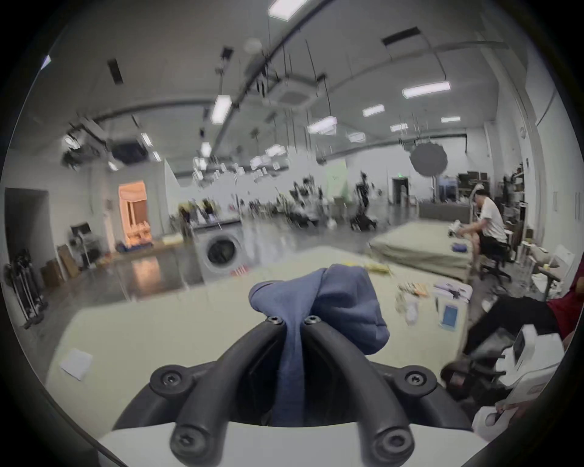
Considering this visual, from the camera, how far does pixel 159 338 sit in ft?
1.47

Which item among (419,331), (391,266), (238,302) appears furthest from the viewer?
(391,266)

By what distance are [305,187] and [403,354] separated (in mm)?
5078

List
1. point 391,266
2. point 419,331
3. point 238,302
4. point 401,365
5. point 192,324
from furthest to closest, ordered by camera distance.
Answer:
point 391,266 → point 238,302 → point 192,324 → point 419,331 → point 401,365

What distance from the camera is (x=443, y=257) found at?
1118 millimetres

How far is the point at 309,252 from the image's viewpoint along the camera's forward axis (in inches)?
51.26

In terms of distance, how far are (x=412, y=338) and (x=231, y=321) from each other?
66.0 cm

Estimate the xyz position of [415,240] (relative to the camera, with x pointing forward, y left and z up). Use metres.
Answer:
(1.574, -1.337, -0.074)

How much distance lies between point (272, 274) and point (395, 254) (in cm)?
126.2

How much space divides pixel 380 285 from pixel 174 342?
923 millimetres

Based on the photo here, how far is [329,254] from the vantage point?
1.24m

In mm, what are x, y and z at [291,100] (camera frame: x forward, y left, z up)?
(3168, 16, 3054)

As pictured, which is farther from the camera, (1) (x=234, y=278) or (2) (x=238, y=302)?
(1) (x=234, y=278)

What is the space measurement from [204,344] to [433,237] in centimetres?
227.1

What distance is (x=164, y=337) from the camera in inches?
18.10

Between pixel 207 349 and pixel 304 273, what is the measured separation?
0.65m

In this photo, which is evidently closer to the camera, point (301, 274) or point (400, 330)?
point (400, 330)

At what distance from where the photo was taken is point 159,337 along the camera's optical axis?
17.67 inches

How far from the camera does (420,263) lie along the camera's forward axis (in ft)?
4.27

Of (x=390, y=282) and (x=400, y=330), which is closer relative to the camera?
(x=400, y=330)

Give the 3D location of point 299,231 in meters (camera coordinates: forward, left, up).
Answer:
(4.725, -0.189, 0.057)

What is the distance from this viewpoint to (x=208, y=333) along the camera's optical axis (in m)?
0.52

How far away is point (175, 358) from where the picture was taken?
379mm
